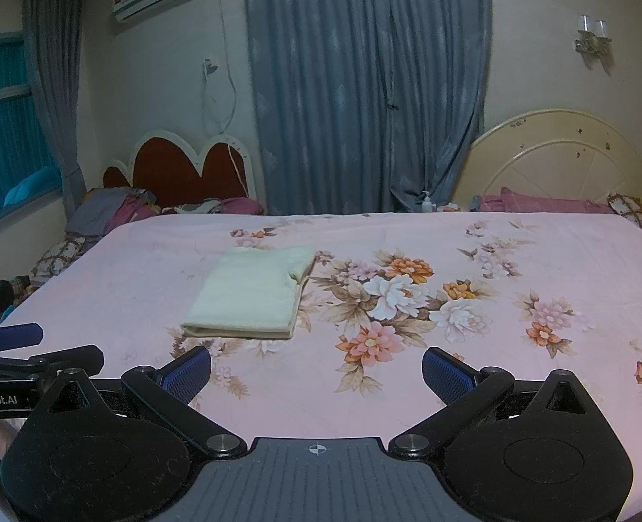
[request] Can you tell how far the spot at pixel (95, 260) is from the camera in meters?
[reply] 0.75 m
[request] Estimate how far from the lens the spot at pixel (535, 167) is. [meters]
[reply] 1.63 m
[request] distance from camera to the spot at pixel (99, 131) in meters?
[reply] 2.05 m
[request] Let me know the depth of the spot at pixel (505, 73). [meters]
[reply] 1.45 m
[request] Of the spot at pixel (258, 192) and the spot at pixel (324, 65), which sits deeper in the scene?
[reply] the spot at pixel (258, 192)
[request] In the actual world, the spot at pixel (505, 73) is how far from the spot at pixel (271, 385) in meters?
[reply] 2.04 m
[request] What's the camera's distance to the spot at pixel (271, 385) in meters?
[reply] 0.39 m
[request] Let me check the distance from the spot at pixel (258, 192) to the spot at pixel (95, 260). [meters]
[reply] 1.42 m
